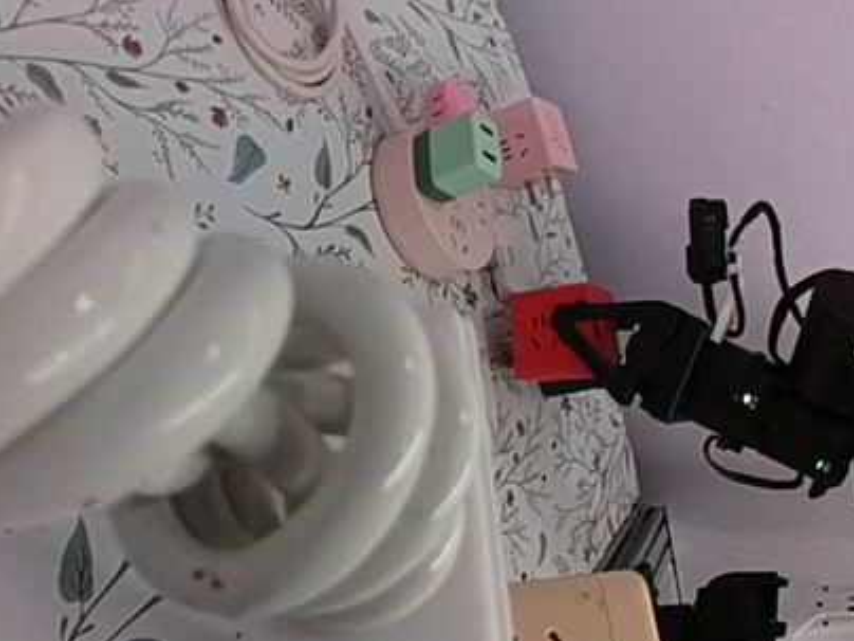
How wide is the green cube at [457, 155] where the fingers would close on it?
A gripper closing on the green cube at [457, 155] needs an opening of about 5 cm.
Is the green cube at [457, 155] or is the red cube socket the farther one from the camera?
Comparing the green cube at [457, 155] with the red cube socket, the object at greater depth is the red cube socket.
